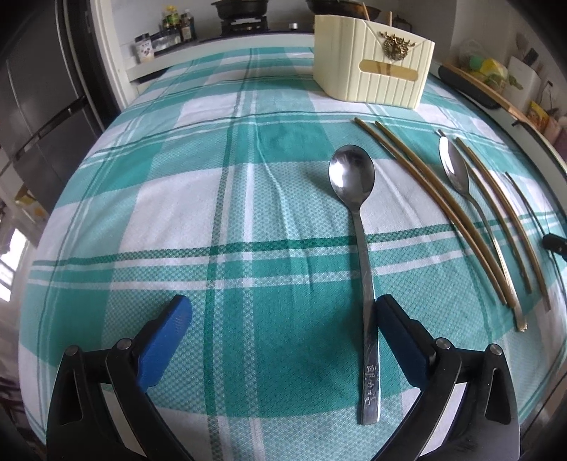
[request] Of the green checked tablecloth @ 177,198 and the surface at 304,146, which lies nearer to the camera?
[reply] Going with the green checked tablecloth @ 177,198.
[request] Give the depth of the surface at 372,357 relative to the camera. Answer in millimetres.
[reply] Looks like 92 mm.
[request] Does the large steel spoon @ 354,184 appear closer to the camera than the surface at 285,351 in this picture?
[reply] Nope
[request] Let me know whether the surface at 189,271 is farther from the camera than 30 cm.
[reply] Nope
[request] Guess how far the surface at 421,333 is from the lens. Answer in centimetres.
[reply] Maybe 6.8 cm.
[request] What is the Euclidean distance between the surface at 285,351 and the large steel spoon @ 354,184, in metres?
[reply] ~0.116 m
